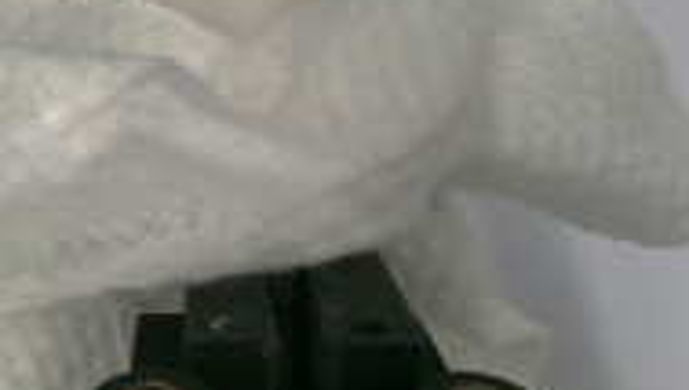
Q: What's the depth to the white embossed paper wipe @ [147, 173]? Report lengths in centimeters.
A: It's about 8.4 cm away.
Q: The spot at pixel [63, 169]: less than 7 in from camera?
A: Yes
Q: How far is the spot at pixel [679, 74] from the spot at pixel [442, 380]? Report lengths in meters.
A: It's about 0.227 m.
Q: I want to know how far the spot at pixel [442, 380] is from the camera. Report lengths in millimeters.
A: About 74 mm.
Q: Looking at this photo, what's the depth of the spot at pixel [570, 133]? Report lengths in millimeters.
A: The spot at pixel [570, 133] sits about 91 mm away.
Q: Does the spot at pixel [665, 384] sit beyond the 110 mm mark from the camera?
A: Yes
